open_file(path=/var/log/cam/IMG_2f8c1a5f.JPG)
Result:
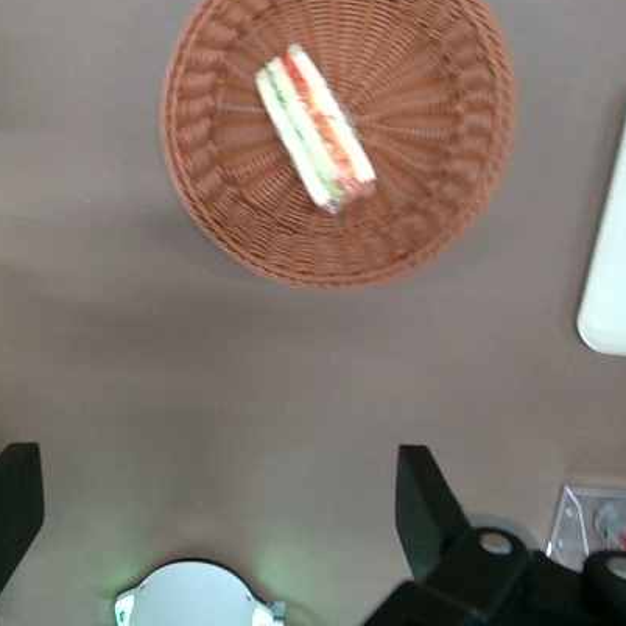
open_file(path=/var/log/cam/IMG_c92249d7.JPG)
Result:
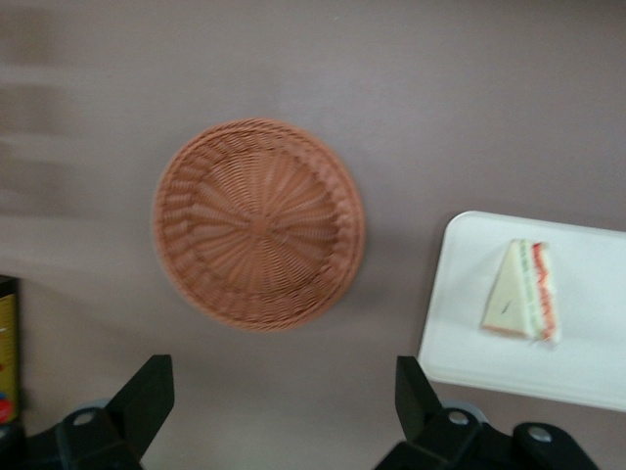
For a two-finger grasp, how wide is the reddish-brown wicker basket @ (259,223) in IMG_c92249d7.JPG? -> approximately 290 millimeters
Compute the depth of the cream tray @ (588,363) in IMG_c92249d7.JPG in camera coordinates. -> approximately 569 millimeters
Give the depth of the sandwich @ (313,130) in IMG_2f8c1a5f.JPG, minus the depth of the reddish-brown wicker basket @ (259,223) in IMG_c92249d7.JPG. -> -89 millimeters
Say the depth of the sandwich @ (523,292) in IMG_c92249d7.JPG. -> approximately 491 millimeters
